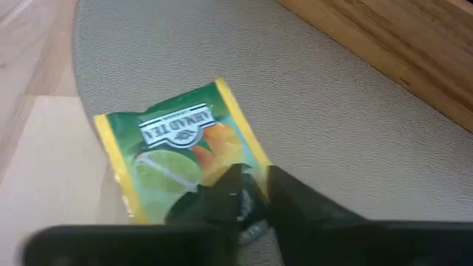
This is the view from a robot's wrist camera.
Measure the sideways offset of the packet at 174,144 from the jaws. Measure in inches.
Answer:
left 1.4
